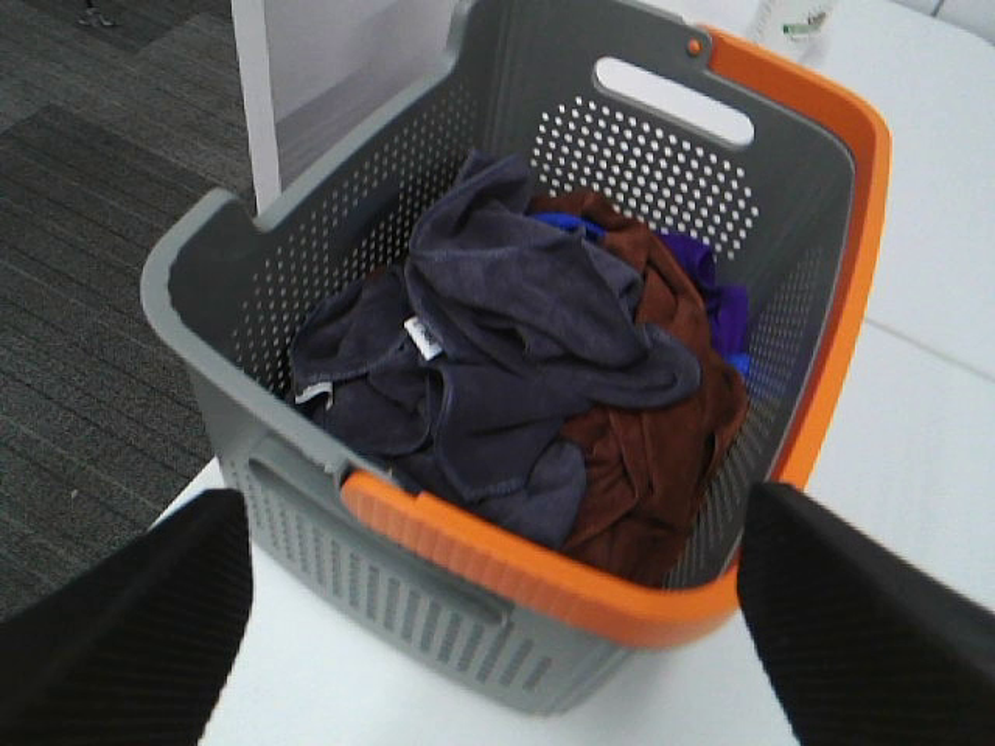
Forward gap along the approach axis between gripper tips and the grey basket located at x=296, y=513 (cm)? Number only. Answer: 18.0
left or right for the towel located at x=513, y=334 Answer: right
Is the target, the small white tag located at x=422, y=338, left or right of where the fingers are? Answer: left
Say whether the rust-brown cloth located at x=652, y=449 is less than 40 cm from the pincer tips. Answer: yes
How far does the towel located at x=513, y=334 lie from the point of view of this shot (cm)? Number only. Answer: 43.7
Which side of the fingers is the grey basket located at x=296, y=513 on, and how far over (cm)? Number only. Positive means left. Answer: 8.2
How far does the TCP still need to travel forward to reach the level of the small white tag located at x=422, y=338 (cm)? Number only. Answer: 31.2
